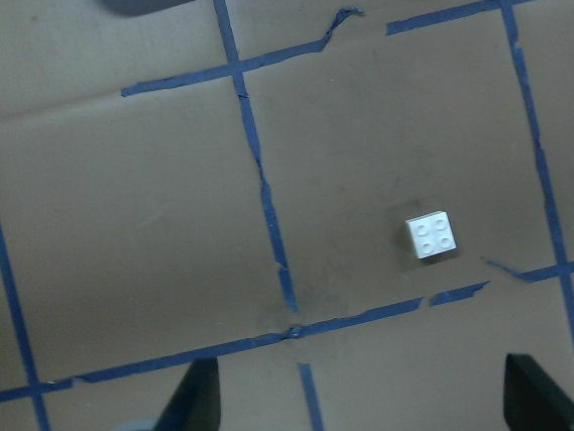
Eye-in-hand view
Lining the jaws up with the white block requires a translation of 7.5 cm right and 0.3 cm up.
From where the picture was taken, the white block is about 38.8 cm away.
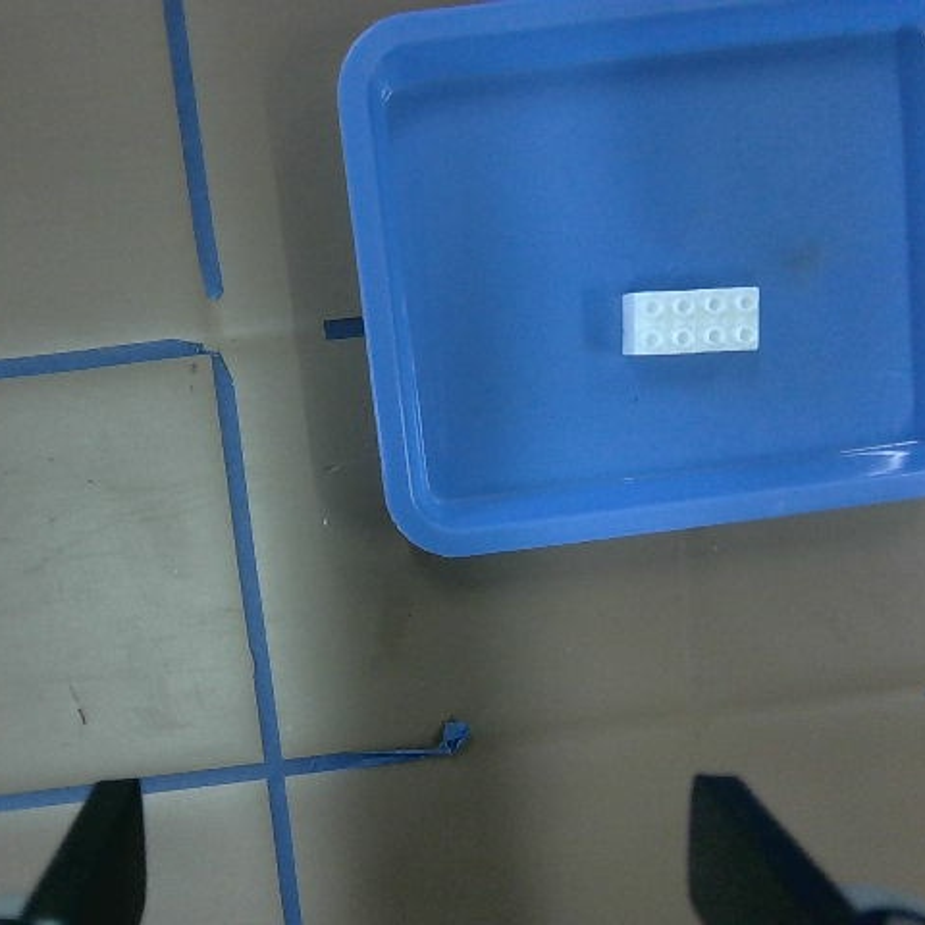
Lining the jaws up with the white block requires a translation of 15.8 cm right and 9.8 cm up.
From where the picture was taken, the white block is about 45.5 cm away.
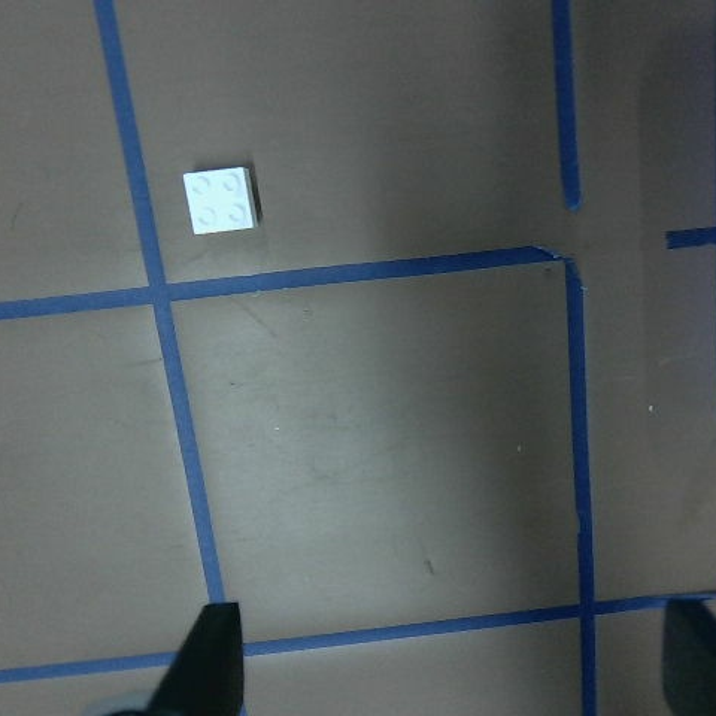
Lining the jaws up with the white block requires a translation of 11.0 cm left and 12.2 cm up.
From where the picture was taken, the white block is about 36.8 cm away.
